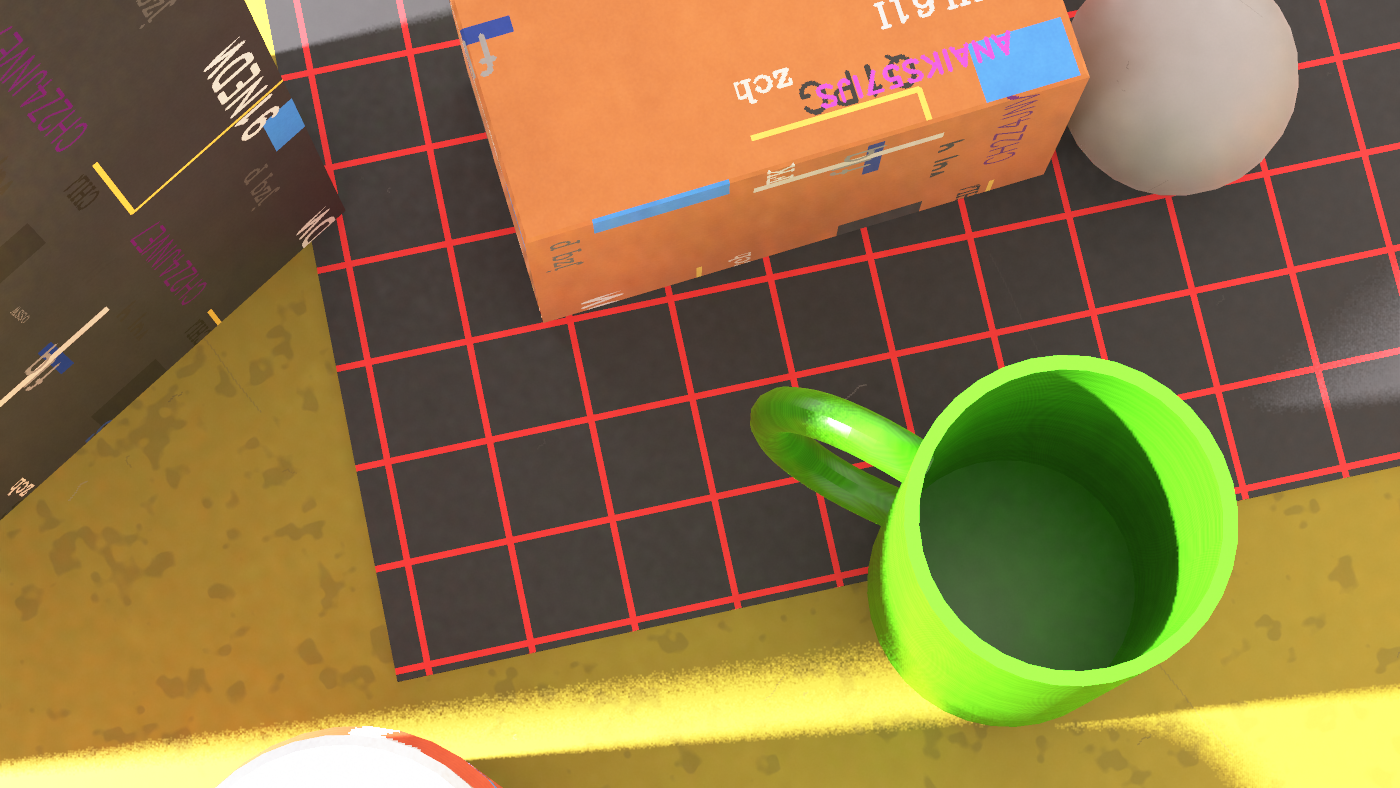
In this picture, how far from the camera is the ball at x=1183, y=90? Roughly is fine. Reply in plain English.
Around 619 millimetres.
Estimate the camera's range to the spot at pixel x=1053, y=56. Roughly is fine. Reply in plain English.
Depth: 593 millimetres.
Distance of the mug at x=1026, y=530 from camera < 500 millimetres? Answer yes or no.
no
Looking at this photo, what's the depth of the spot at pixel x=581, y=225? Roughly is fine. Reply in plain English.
Somewhere near 586 millimetres.
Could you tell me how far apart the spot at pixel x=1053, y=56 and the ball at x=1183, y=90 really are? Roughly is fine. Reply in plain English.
They're about 42 millimetres apart.
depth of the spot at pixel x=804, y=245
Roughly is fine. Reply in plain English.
Depth: 667 millimetres.
